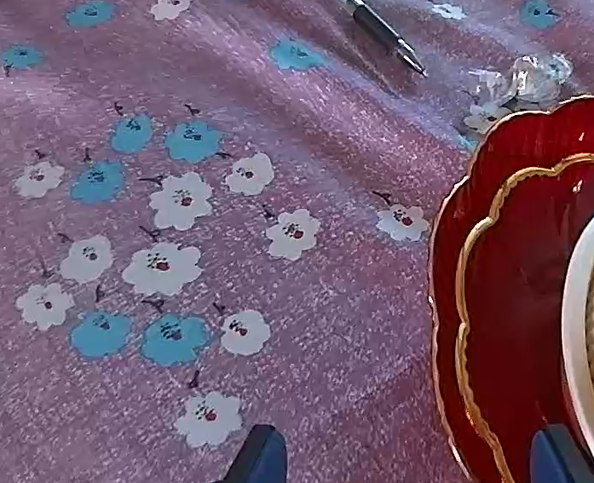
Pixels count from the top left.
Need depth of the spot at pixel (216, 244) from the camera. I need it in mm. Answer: Around 193 mm.
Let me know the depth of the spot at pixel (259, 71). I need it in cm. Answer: Around 23 cm.
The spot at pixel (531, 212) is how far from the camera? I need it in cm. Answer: Around 18 cm.
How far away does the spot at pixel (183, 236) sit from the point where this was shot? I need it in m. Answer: Around 0.19 m.
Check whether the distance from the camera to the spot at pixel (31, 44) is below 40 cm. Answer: Yes.
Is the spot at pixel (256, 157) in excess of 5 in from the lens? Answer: Yes.
